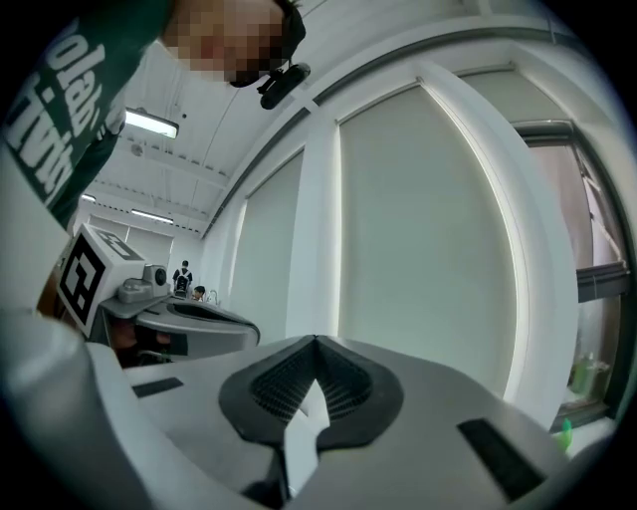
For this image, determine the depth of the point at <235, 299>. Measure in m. 1.469
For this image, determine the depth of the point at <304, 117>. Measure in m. 1.093
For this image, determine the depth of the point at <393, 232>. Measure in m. 0.592
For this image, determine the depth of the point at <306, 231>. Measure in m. 0.722
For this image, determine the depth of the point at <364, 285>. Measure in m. 0.635
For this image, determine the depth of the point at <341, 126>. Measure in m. 0.958
